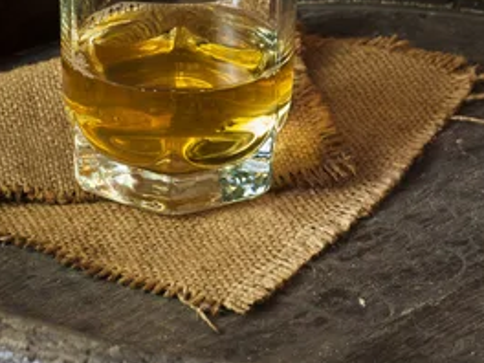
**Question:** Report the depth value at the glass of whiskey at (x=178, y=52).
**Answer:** 93.7 cm

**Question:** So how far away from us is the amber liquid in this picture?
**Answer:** 92.8 cm

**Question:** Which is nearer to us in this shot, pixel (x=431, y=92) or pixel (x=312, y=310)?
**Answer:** pixel (x=312, y=310)

